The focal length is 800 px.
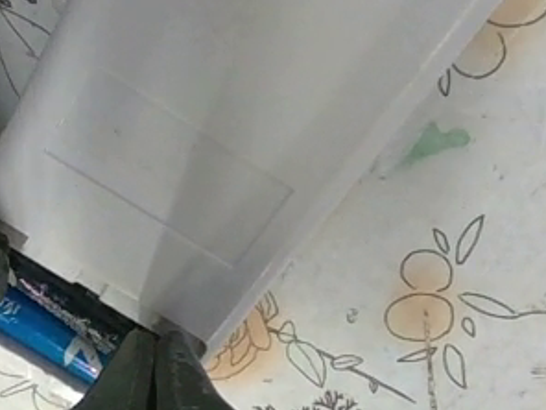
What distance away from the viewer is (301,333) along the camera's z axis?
0.531 ft

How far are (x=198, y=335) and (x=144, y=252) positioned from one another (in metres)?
0.019

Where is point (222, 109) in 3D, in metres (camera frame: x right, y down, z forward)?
(-0.008, -0.015, 0.125)

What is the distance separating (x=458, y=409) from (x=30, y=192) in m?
0.096

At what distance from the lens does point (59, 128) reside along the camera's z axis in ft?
0.417

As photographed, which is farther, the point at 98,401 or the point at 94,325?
the point at 94,325

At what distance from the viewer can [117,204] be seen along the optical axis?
0.435 feet

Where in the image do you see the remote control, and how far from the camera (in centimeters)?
(237, 41), 12.0 centimeters

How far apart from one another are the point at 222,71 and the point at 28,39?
4.2 cm

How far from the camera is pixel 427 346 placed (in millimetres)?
161

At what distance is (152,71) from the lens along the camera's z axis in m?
0.123

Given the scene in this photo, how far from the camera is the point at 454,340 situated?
0.525 ft

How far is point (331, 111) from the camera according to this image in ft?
0.408

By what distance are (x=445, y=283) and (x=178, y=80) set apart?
0.066m

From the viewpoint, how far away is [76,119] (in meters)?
0.126

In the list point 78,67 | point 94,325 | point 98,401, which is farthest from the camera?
point 94,325

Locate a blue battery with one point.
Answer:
(37, 324)

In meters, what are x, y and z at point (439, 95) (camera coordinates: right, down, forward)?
(0.027, -0.018, 0.141)

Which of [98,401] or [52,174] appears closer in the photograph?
[98,401]
